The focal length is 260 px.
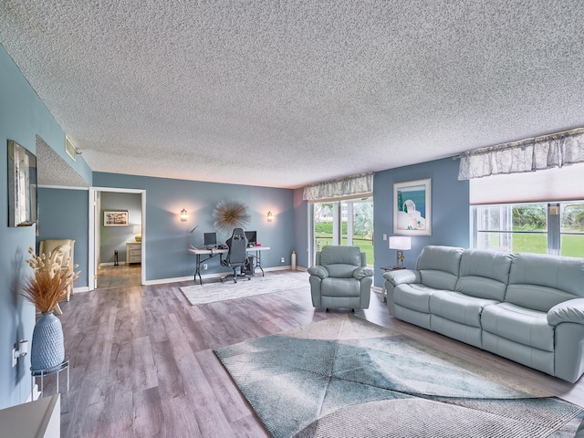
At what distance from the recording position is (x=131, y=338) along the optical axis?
316 cm

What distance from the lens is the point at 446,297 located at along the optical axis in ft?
10.3

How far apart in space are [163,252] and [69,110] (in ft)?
13.3

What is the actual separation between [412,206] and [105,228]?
904 cm

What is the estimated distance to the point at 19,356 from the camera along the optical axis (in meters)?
1.80

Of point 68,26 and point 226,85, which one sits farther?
point 226,85

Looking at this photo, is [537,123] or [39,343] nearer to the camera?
[39,343]

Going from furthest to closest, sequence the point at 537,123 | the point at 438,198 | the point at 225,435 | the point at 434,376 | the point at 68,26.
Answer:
the point at 438,198 → the point at 537,123 → the point at 434,376 → the point at 225,435 → the point at 68,26

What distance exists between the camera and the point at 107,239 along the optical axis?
8.55 metres

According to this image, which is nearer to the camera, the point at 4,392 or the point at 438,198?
the point at 4,392

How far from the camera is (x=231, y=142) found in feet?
11.4

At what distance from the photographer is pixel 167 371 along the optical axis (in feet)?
8.07

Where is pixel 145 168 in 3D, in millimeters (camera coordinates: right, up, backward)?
(-2828, 978, -5102)

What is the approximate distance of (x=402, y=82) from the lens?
1.97m

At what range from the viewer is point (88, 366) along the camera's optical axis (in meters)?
2.56

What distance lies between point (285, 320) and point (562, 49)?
12.0 feet

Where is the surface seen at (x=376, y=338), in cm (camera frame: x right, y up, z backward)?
(98, -140, -308)

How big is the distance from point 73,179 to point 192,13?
435 cm

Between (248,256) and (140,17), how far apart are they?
545cm

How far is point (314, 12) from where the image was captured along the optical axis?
1306mm

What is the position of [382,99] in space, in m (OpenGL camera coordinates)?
(0.77, 1.02, -2.24)

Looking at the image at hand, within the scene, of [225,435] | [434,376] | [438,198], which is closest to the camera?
[225,435]

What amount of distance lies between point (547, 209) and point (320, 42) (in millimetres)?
3563
